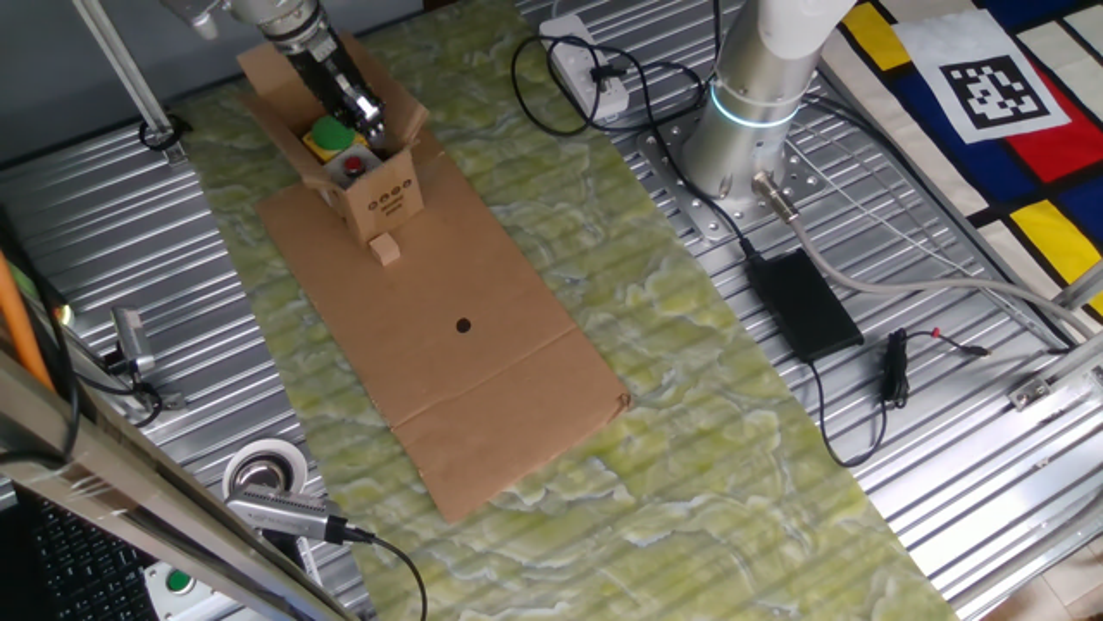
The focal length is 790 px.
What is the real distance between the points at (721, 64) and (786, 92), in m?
0.094
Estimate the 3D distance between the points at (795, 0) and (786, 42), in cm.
6.6
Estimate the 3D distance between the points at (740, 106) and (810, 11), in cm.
17.6
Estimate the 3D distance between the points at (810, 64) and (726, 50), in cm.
10.7
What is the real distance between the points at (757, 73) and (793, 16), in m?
0.103
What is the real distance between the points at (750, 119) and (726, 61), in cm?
8.7
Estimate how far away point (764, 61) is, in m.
0.978
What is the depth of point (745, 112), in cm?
106.0
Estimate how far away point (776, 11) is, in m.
0.897
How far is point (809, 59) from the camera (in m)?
0.980
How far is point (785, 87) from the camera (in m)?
1.012
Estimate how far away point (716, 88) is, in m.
1.081
